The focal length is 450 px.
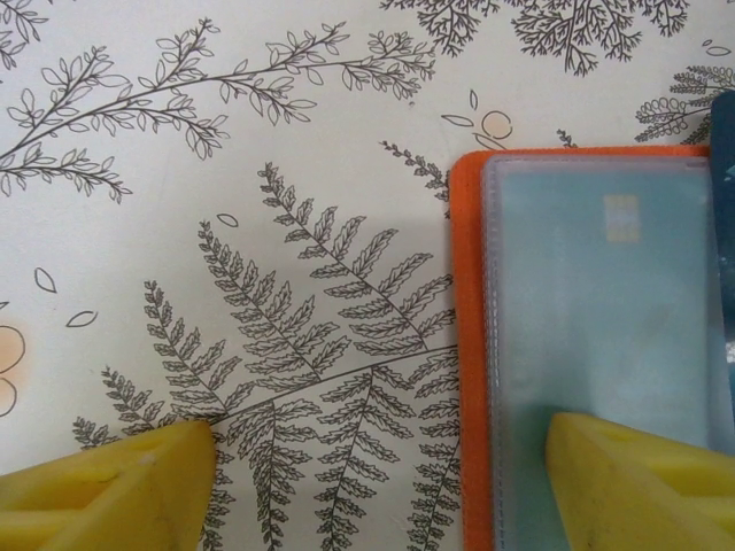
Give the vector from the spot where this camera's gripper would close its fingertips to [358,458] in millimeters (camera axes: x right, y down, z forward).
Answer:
(-5, 6, 4)

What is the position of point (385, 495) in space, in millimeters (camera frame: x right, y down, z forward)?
(3, 48, 97)

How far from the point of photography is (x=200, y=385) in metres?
0.10

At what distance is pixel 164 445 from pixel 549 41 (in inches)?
4.94

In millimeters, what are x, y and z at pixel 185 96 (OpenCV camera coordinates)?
(-45, -43, 106)

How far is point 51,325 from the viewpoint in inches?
3.89

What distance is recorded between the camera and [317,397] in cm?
9.9

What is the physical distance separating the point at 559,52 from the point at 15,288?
0.14 metres

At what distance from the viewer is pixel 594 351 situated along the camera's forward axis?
96 millimetres

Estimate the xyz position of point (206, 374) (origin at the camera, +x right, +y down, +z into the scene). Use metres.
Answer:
(-0.037, 0.022, 0.099)

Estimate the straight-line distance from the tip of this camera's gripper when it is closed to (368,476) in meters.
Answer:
0.01

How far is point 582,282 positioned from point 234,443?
83 mm

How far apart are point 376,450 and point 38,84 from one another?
116mm

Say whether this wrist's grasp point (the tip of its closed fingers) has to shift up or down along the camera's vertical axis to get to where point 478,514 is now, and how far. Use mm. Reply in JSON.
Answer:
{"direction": "down", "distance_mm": 17}

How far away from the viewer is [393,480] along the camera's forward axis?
0.321 feet

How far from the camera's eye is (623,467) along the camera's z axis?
6.8 centimetres

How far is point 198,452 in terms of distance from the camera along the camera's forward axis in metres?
0.09

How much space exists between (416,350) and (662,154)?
0.07 meters

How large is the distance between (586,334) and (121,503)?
90mm

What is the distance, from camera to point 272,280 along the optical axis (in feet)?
0.34

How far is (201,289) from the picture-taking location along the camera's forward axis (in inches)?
3.98

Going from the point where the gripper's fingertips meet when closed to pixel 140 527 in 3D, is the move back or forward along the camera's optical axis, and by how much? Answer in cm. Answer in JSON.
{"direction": "back", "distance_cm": 2.7}
